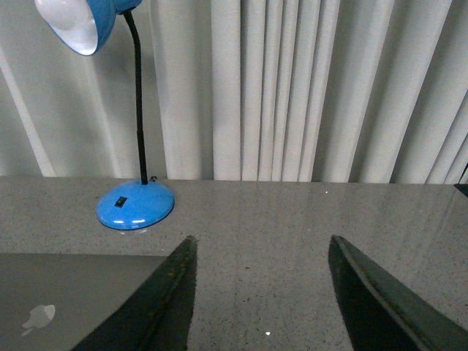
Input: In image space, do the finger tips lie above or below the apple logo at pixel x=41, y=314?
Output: Above.
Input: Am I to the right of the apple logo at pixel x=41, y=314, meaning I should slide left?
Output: Yes.
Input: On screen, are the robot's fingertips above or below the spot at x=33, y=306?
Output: Above.
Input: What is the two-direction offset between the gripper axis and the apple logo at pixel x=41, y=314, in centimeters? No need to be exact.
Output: 24 cm left; 25 cm down.
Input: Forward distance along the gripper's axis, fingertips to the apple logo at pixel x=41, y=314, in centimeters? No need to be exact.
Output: 14 cm.
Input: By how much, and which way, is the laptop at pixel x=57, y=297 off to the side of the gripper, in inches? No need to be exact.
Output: 9 in left.
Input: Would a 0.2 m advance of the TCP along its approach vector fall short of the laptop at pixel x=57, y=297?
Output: No.
